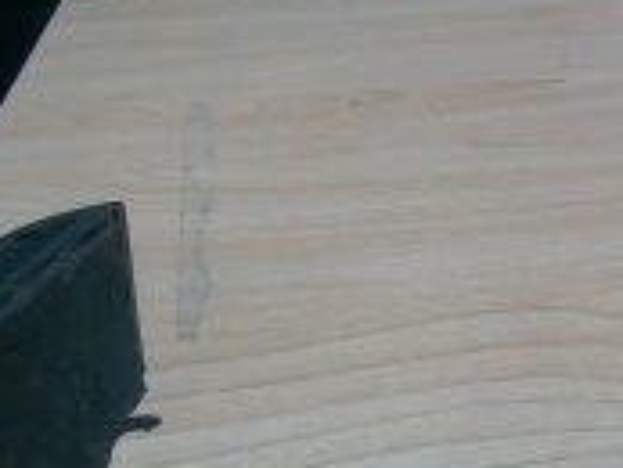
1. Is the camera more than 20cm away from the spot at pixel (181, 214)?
Yes
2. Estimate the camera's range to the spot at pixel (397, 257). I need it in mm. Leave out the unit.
234
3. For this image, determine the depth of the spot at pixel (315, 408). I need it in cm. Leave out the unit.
18.6
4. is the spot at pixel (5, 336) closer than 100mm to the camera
Yes
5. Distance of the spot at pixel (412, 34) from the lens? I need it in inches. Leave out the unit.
15.6
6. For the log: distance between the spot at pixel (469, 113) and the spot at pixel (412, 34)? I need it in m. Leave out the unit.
0.099
